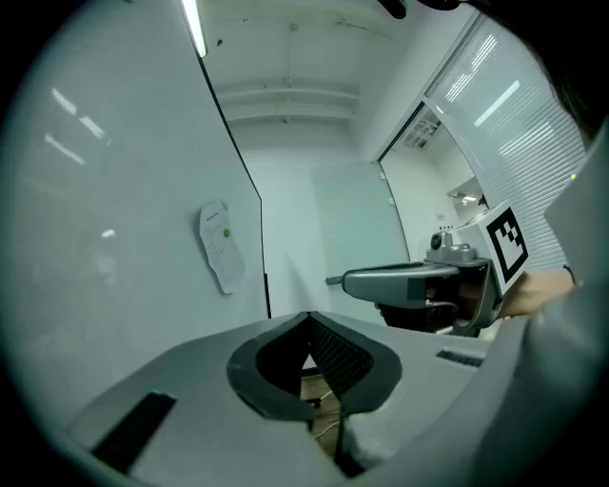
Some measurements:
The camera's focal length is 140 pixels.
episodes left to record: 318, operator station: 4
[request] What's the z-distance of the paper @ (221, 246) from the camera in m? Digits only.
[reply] 0.43
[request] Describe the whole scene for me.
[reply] It's a wide fisheye view of a bright white room, with a glossy white panel on the left and a frosted pane and slatted blinds towards the right. A grey gripper with dark, mesh-like fingers fills the bottom of the frame. On the right, a person's arm is next to another grey device with a black-and-white square marker.
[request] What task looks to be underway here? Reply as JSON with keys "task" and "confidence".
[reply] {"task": "unclear, possibly handling or setting up hand-held gripper devices", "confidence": "low"}
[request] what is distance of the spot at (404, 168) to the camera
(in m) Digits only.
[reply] 2.08
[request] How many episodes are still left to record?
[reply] There are 318 episodes left to record.
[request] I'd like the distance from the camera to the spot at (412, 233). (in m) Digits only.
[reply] 1.78
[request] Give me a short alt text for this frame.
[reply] Fisheye view past a grey gripper in a white room, with a person's arm beside a second grey device carrying a black-and-white marker.
